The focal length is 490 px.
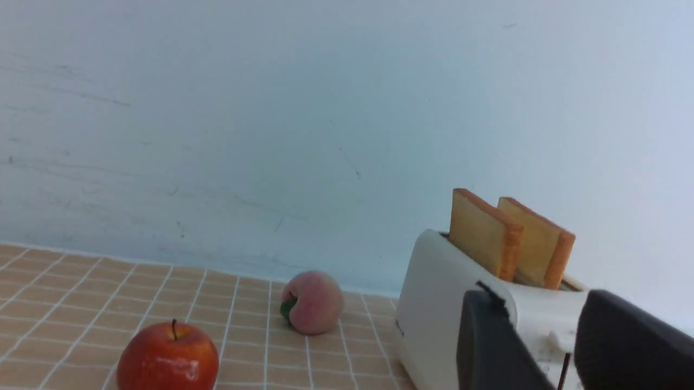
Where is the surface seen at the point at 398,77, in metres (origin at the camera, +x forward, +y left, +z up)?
(0.679, -0.066, 0.172)

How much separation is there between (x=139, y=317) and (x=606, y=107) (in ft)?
2.311

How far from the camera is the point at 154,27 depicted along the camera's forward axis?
0.609 metres

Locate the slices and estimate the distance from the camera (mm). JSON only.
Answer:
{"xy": [482, 232], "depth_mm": 459}

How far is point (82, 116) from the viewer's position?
0.619 metres

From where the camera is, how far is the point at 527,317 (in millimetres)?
381

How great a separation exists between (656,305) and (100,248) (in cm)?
88.9

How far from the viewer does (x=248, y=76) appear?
64.3cm

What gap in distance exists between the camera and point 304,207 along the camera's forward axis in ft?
2.300

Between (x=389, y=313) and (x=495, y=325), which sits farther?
(x=389, y=313)

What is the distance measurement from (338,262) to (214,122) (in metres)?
0.268

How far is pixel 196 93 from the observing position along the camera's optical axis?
0.637 meters

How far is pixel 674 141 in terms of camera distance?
776mm

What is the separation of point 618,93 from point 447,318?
0.512 meters

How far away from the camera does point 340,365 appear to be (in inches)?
20.89

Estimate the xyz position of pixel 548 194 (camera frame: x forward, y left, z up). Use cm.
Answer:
(76.6, -30.8, 1.1)

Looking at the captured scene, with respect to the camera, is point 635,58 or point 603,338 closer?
point 603,338

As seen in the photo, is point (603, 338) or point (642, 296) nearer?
point (603, 338)

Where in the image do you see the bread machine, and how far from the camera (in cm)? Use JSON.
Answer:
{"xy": [433, 304], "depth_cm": 46.9}
